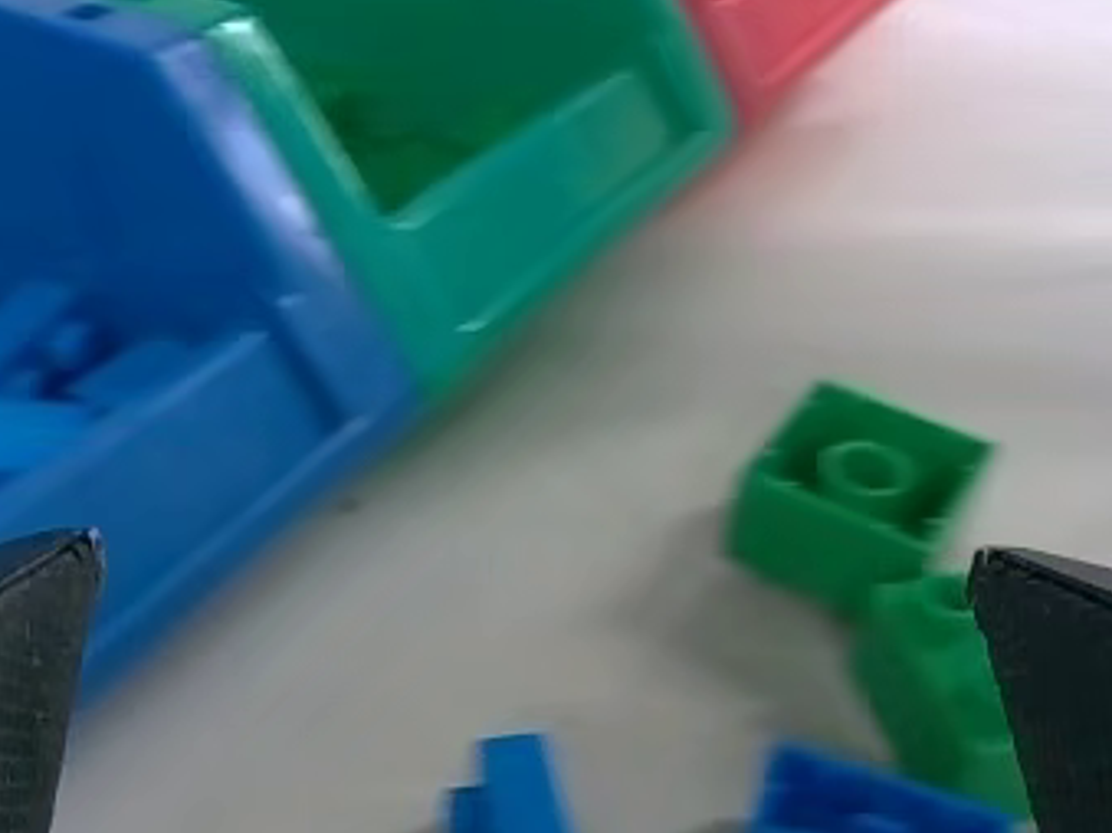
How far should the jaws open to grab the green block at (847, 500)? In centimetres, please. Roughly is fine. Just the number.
3
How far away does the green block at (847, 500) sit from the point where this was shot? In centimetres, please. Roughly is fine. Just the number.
21
